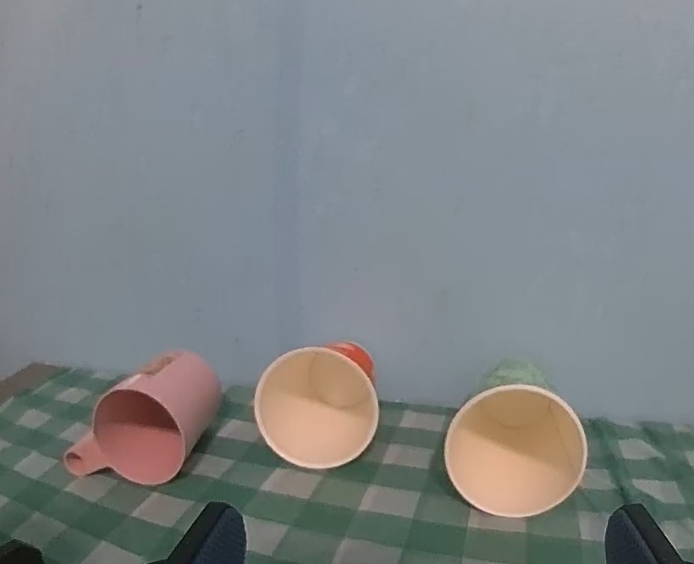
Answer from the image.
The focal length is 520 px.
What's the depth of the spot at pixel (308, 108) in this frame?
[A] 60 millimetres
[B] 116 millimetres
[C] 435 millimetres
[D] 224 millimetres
C
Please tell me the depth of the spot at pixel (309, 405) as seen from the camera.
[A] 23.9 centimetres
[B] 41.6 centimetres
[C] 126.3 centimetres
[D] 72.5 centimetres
B
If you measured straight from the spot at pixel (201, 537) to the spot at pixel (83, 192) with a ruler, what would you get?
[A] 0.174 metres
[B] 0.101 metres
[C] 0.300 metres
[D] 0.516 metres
D
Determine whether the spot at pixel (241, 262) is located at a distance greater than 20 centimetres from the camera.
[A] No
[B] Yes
B
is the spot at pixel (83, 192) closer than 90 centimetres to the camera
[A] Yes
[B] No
A
